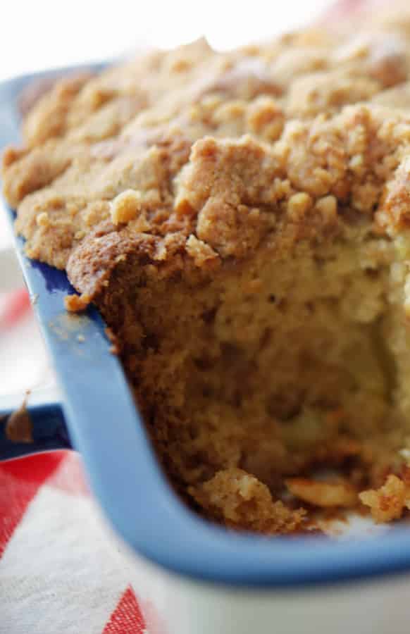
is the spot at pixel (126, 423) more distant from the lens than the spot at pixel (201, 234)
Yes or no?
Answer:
No
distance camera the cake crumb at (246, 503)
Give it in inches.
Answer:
About 10.5 inches.
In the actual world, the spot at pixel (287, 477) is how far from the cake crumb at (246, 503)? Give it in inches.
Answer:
roughly 1.9 inches
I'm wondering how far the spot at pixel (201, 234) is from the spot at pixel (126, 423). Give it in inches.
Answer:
Close to 2.4 inches.
